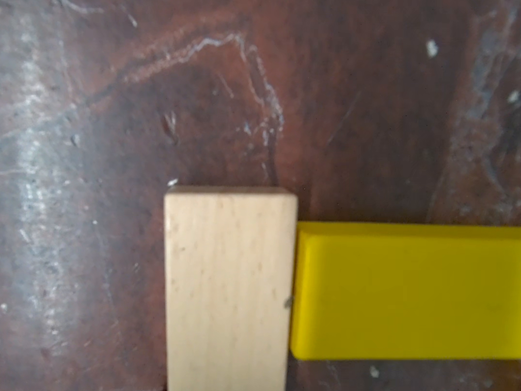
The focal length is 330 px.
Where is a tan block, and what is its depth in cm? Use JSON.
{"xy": [228, 281], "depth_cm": 7.5}
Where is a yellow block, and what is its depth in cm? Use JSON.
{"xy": [473, 291], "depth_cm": 7.9}
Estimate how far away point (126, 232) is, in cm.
8.6
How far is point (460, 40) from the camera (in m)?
0.080
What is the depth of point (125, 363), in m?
0.094
